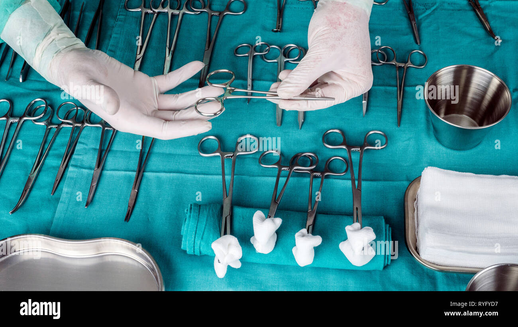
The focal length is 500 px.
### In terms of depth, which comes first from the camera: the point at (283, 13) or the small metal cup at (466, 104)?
the small metal cup at (466, 104)

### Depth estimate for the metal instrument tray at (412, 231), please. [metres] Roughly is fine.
approximately 0.53m

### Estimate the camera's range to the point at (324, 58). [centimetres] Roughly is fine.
approximately 57cm

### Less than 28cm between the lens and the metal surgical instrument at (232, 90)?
no

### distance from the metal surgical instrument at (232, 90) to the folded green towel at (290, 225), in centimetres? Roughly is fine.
approximately 17cm

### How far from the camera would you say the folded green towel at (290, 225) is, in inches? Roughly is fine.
approximately 21in

